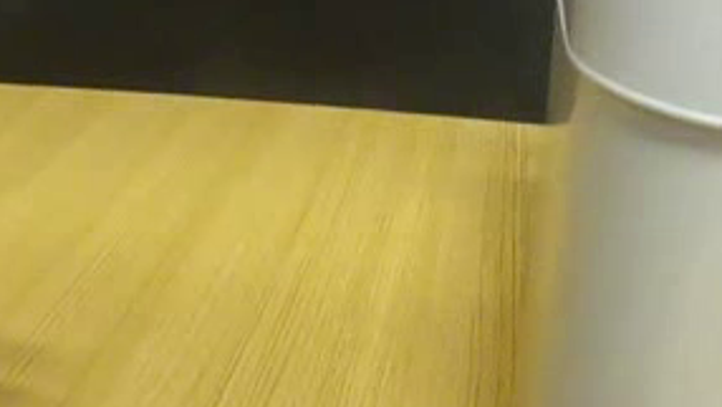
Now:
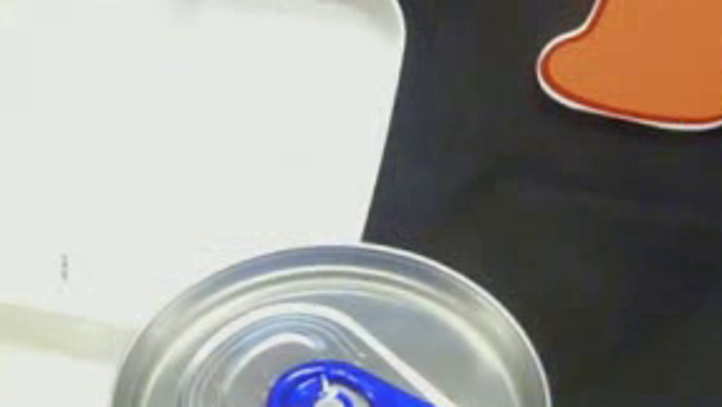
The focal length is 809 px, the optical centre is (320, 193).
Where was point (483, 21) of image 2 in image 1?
out of view
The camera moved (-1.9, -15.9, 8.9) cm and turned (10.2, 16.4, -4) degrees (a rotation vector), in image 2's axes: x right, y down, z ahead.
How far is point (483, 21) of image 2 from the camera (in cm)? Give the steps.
Same point in image 1: out of view, so can't triangulate
Estimated depth ≈ 49.6 cm
